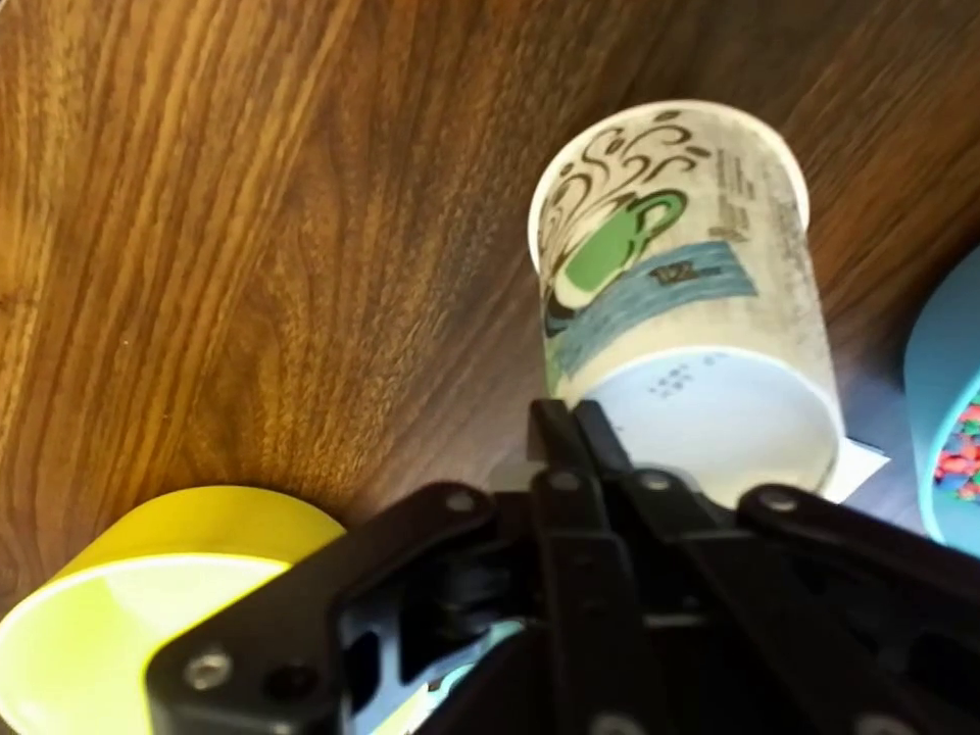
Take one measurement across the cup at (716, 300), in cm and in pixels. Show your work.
Physical size ≈ 6.4 cm
Edges: (543, 327), (815, 285)
Size in pixels = sqrt((815 - 543)^2 + (327 - 285)^2) = 275 px
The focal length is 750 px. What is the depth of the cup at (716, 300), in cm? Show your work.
Distance = focal length * physical size / size in pixels = 750 * 6.4 / 275 = 17.5 cm
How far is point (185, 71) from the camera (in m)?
0.226
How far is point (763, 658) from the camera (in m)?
0.081
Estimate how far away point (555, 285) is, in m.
0.195
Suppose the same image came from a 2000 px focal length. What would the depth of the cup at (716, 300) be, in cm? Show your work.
Distance = focal length * physical size / size in pixels = 2000 * 6.4 / 275 = 46.5 cm
